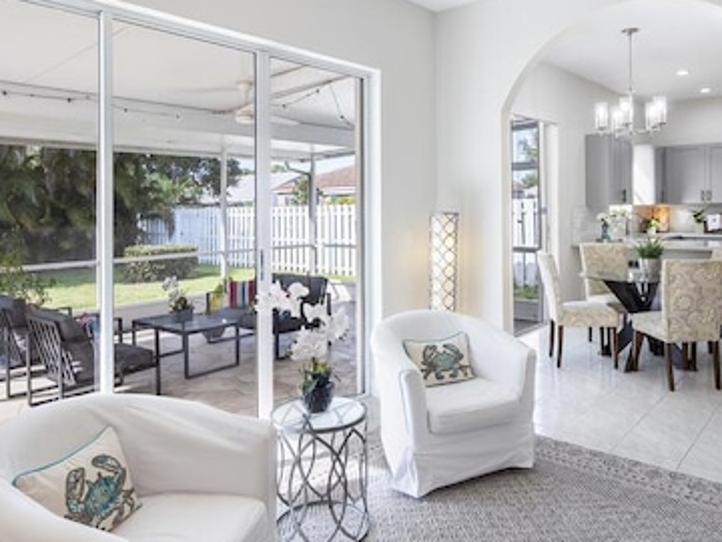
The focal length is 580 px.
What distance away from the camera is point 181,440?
2129 mm

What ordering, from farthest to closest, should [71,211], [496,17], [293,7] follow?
1. [496,17]
2. [293,7]
3. [71,211]

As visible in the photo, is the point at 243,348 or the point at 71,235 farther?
the point at 243,348

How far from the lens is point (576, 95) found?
692 cm

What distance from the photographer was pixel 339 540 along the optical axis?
258 centimetres

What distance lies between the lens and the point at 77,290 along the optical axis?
290 cm

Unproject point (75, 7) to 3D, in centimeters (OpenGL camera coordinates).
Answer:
(-135, 126, -280)

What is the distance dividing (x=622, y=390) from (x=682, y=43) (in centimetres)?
343

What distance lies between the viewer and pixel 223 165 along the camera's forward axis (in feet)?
11.4

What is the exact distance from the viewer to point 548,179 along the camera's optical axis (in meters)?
6.77

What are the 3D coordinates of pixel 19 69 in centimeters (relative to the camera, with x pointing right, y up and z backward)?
(-157, 94, -275)

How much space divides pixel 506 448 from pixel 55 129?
107 inches

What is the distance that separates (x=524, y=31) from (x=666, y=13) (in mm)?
1414

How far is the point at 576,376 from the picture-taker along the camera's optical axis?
481 cm

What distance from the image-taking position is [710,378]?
15.1 ft

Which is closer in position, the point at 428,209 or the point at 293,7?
the point at 293,7

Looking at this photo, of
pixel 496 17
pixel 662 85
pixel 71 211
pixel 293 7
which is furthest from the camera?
pixel 662 85

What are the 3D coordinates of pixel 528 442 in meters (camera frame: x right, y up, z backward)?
(0.90, -0.91, -3.13)

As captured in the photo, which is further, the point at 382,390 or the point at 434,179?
the point at 434,179

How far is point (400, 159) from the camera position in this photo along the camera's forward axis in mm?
4373

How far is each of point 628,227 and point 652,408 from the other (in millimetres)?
4075

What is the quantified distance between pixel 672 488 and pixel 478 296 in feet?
6.58

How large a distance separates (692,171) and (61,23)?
7.94m
